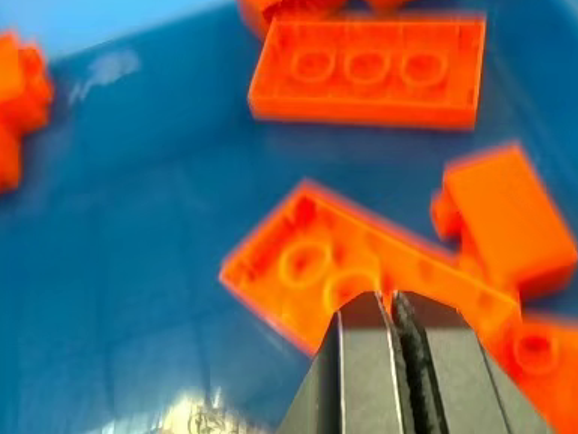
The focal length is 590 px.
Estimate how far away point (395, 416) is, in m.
0.07
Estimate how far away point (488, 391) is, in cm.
7.1
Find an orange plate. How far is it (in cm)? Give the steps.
Location: (331, 71)
Edges: (255, 72), (481, 72)
Span in pixels = 481 − 255 = 226 px
Real span ≈ 6.5 cm
Distance = focal length × real span / span in pixels = 590 × 6.5 / 226 = 17.0 cm
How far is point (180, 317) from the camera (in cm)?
15.7
